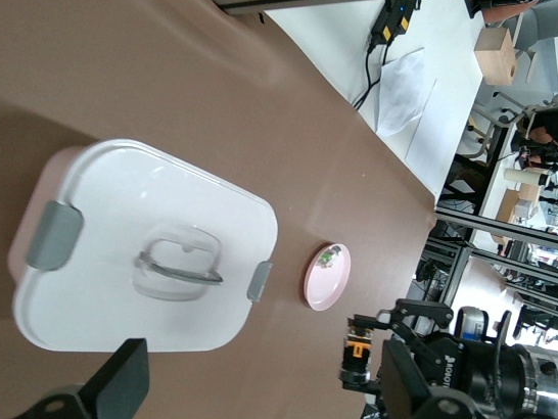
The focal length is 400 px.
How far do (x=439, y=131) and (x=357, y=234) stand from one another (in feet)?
1.84

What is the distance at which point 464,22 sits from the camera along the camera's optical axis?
1.33 m

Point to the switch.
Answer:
[358,350]

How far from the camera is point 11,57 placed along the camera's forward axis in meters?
0.45

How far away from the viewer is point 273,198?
32.37 inches

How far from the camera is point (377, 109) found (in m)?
1.04

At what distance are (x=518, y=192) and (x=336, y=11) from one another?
6.117ft

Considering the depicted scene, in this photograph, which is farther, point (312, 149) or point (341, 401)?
point (341, 401)

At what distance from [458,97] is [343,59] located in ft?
2.48

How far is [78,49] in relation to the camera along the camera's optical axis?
497 mm

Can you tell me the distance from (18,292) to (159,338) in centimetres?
17.7

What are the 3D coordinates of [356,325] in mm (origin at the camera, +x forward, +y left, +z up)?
(480, -94, -142)

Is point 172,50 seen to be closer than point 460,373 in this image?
No

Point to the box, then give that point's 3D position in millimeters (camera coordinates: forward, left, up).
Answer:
[92, 299], at (423, 198, -96)

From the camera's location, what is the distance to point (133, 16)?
53.5 cm

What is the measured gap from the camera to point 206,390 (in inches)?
32.12

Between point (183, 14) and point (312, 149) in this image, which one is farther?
point (312, 149)

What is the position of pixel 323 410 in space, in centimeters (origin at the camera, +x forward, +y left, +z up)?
(122.1, -13.9, -62.6)

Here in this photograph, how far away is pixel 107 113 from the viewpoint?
54.2cm
